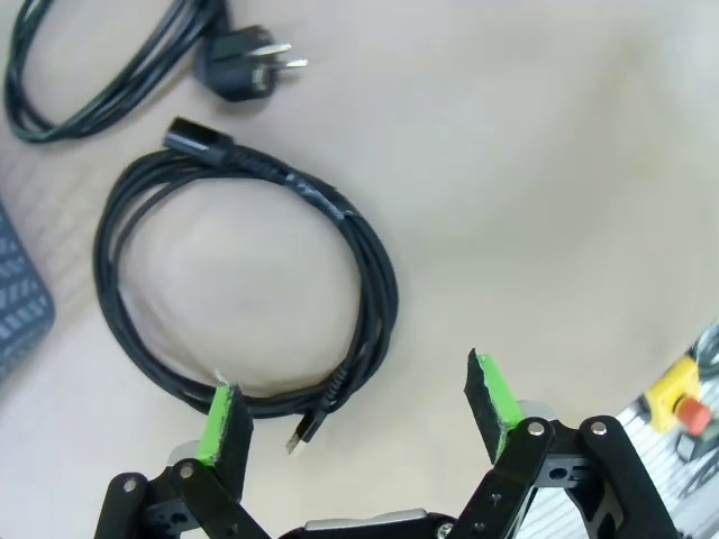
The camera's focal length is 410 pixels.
Find the distance between pixel (x=457, y=425) and the camera. Use a full sentence. The z-distance from the camera to pixel (x=457, y=425) is 0.246 meters.
Find the distance between pixel (x=485, y=345) and the camera. Use a full sentence. The z-distance from the camera to pixel (x=485, y=345) is 0.234 meters.
Find the distance between pixel (x=502, y=393) and the camera. Use a full sentence. The z-distance from the camera to pixel (x=502, y=393) is 0.121 meters.
Find the distance between pixel (x=372, y=120) and the camera. Use a full sentence. The z-distance from the camera to pixel (x=372, y=120) is 0.200 meters.
Find the distance between pixel (x=84, y=184) and the camera. Use a full sentence. The z-distance from the camera to pixel (x=84, y=184) is 0.195 meters.
Find the distance between pixel (x=667, y=345) and the camera. Use a full sentence. The z-distance from the camera to pixel (x=667, y=345) is 0.248 meters.
Next, the distance between pixel (x=372, y=120) and pixel (x=667, y=345). Use a full sentence. The straight-line distance between pixel (x=372, y=120) and pixel (x=667, y=345) is 0.270 meters.
Quick one: depth of pixel (x=385, y=32)? Use a full sentence. The distance from the camera to pixel (x=385, y=32) is 0.188 meters.
